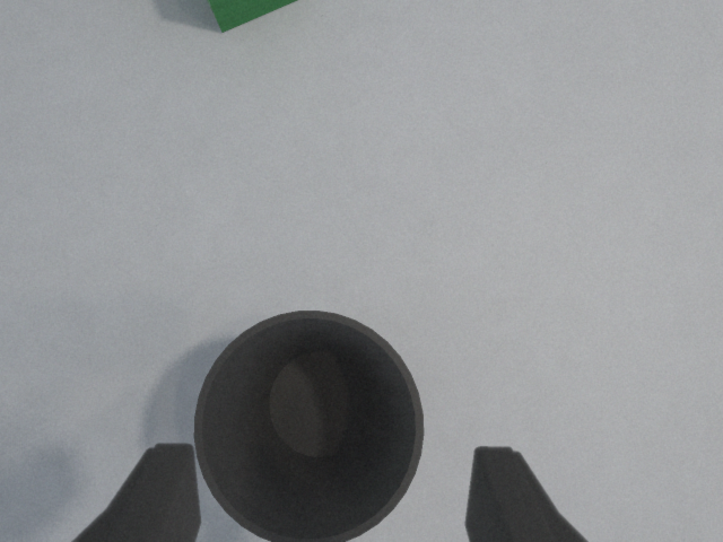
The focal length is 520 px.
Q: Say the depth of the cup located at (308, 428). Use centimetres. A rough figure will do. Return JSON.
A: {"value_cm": 26}
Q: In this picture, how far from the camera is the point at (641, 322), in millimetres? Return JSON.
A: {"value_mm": 277}
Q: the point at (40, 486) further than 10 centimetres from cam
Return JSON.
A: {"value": true}
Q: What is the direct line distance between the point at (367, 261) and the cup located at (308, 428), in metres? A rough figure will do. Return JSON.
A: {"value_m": 0.09}
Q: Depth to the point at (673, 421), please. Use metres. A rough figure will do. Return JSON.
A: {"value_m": 0.27}
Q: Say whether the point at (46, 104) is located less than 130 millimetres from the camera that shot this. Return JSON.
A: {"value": false}
